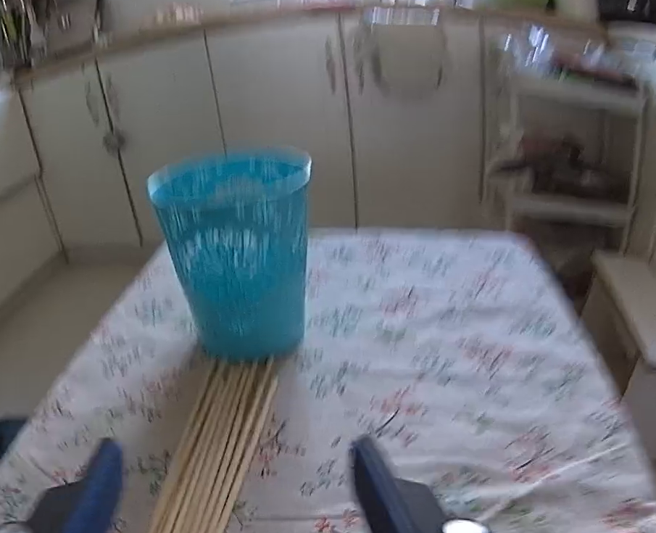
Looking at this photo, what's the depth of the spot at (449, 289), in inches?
20 inches.

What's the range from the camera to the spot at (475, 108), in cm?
110 centimeters.

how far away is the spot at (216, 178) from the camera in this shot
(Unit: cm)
40 centimeters.

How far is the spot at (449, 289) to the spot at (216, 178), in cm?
29 centimeters.

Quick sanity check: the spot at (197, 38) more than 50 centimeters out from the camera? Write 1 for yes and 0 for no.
1

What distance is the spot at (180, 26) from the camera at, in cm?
107 centimeters.

